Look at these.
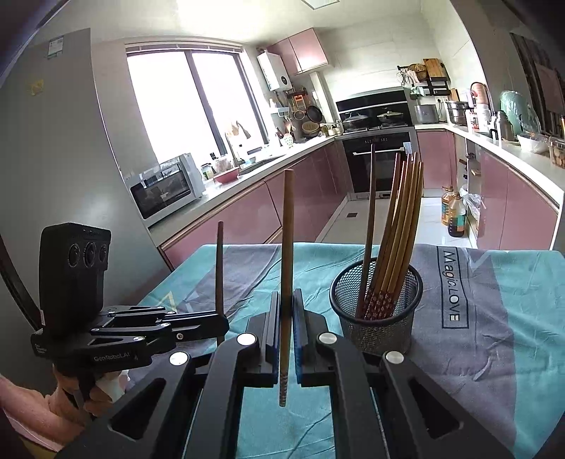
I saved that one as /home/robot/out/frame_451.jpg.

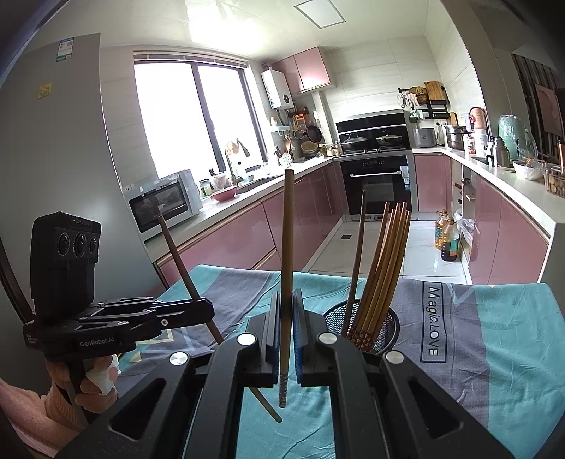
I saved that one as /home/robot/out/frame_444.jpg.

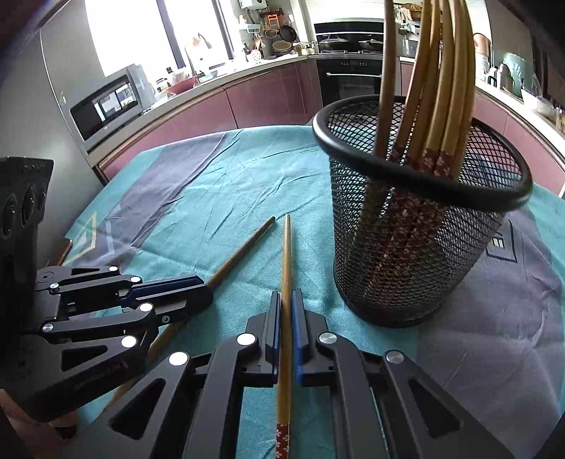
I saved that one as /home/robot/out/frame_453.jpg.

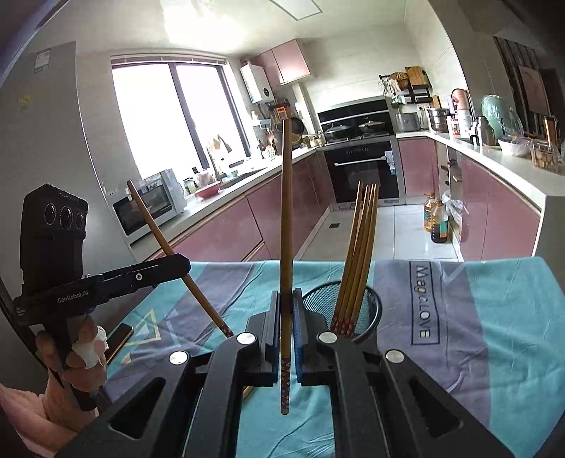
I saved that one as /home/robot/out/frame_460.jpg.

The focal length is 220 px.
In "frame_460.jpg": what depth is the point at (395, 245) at 153 centimeters
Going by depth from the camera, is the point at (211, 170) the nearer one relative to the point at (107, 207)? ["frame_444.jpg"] nope
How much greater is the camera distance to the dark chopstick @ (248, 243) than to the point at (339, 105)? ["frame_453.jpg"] 8 centimeters
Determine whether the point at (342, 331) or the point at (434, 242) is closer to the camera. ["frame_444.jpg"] the point at (342, 331)
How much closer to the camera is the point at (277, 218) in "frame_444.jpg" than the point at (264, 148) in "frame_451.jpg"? 69 centimeters
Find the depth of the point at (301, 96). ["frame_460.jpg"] 224 centimeters
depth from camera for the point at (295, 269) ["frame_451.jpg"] 39 centimeters
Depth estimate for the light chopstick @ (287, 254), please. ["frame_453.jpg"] 14 centimeters
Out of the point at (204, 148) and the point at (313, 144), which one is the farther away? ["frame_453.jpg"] the point at (204, 148)
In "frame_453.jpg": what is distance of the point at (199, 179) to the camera 24 centimeters
